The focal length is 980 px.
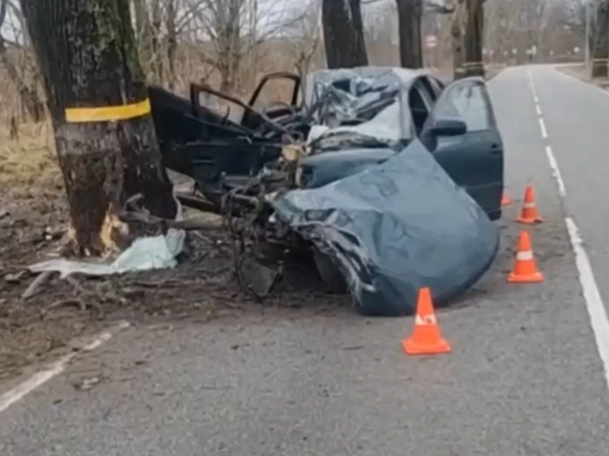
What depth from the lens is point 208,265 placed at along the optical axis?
890 cm

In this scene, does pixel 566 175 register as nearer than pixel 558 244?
No

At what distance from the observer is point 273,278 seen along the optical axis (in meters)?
7.92

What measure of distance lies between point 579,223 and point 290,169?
146 inches

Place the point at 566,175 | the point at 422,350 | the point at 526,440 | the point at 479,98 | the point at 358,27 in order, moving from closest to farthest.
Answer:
the point at 526,440
the point at 422,350
the point at 479,98
the point at 566,175
the point at 358,27

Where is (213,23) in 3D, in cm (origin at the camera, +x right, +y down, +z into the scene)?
(-296, -661, 3188)

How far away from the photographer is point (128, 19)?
30.9 feet

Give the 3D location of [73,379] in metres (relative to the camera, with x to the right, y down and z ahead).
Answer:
(-1.44, 0.95, 6.08)

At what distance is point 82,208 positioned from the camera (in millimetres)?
9119

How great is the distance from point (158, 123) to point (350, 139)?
2320 mm

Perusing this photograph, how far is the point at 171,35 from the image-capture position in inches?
1061

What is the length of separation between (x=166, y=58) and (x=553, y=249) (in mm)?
18816

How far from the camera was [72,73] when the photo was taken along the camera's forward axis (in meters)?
9.00

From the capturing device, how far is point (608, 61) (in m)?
71.5

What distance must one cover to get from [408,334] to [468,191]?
318 centimetres

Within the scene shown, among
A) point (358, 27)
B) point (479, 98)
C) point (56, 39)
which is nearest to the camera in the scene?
point (56, 39)

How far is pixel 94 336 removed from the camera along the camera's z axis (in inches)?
278

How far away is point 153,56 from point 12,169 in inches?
353

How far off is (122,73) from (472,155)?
3454 millimetres

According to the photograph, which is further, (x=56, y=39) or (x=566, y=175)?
(x=566, y=175)

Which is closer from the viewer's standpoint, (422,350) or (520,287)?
(422,350)

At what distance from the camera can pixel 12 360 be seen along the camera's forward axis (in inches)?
257

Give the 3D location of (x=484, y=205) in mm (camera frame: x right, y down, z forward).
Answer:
(1796, -226, 9842)
